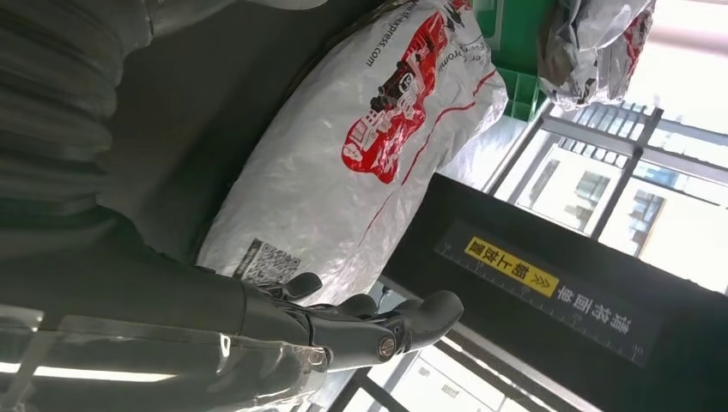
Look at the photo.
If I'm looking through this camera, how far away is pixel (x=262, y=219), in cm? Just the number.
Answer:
24.3
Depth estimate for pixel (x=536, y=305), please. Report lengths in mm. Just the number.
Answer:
350
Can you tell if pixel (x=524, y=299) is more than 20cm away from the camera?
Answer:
Yes
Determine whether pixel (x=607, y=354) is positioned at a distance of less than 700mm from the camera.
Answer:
Yes
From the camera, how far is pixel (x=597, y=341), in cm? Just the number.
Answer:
32.2
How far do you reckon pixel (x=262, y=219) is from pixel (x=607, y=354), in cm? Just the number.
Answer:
30.9
